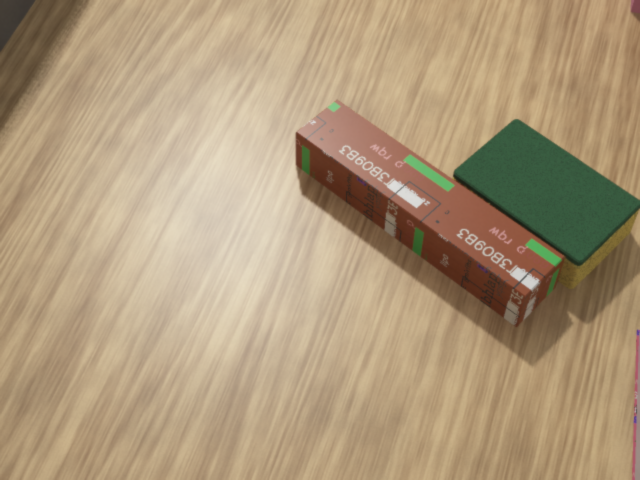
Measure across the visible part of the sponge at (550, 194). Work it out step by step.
Actual size ≈ 11.2 cm
Opposite edges: (493, 138), (609, 251)
Size in pixels = √((609 - 493)² + (251 - 138)²) = 162 px
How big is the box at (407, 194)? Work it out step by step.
Actual size ≈ 20.2 cm
Opposite edges: (309, 122), (546, 296)
Size in pixels = √((546 - 309)² + (296 - 122)²) = 294 px
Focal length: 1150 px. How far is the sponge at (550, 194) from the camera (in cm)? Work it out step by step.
Depth = focal length · actual size / size in pixels = 1150 · 11.2 / 162 = 79.5 cm
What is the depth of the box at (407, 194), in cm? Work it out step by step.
Depth = focal length · actual size / size in pixels = 1150 · 20.2 / 294 = 79.0 cm
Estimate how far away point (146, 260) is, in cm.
77.8
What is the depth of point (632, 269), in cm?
77.8
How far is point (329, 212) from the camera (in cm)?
80.4
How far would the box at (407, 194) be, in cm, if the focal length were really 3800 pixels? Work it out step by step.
Depth = focal length · actual size / size in pixels = 3800 · 20.2 / 294 = 261.1 cm
